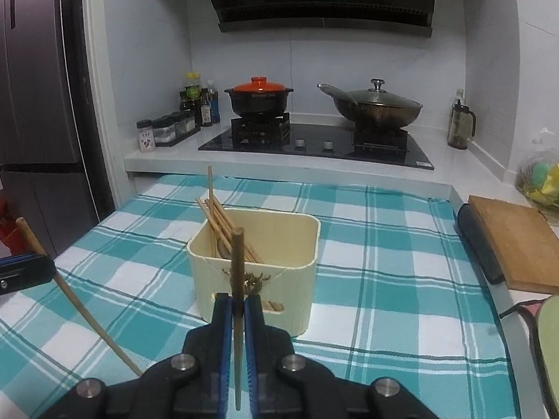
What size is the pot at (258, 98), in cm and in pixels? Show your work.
Physical size ≈ 20.3 cm
Opposite edges: (230, 98), (288, 94)
Size in the image = √((288 − 230)² + (98 − 94)²) = 58 px
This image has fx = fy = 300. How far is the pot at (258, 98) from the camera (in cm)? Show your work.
Depth = focal length × physical size ÷ size in the image = 300 × 20.3 ÷ 58 = 105.0 cm
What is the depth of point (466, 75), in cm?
87.7
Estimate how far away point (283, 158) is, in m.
0.859
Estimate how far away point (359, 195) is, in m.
0.735
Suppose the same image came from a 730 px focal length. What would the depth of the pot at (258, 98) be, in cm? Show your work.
Depth = focal length × physical size ÷ size in the image = 730 × 20.3 ÷ 58 = 255.5 cm
